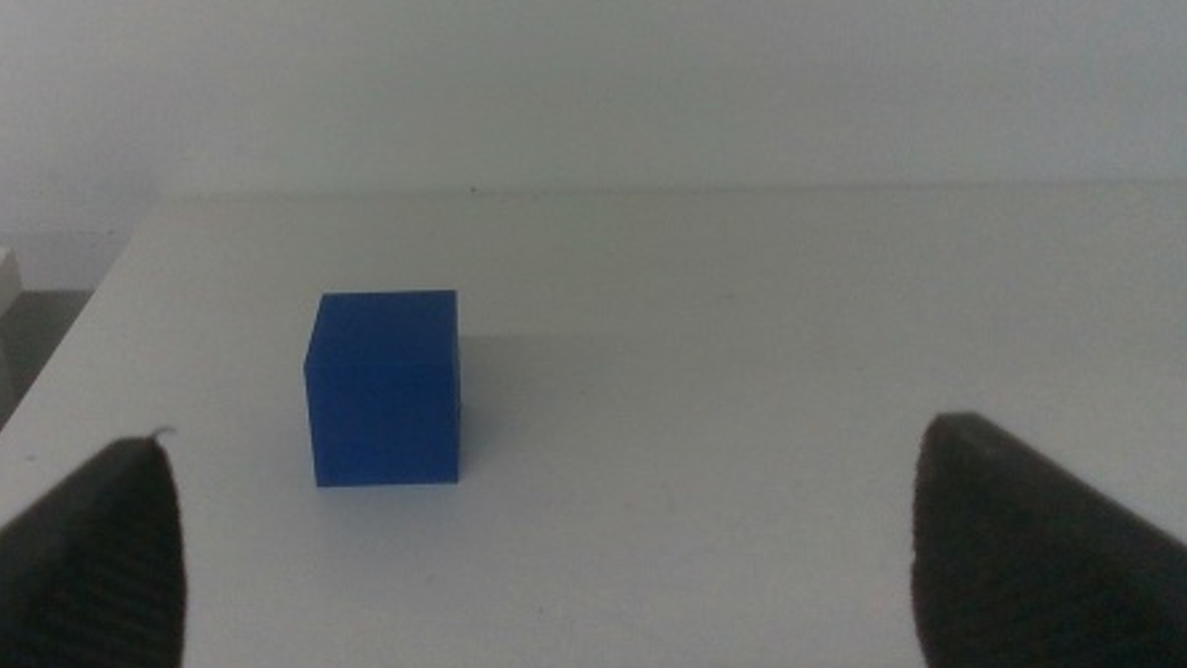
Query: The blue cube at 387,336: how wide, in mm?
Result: Maybe 51 mm.
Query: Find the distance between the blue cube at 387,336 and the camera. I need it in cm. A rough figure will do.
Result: Somewhere near 42 cm.
